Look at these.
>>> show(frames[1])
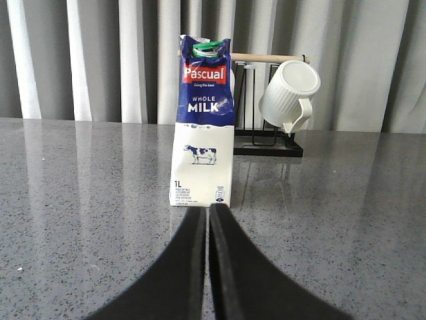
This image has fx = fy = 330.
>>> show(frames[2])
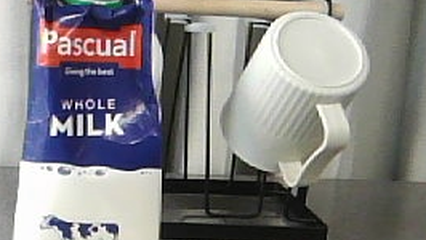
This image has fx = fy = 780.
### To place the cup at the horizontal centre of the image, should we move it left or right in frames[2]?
Left

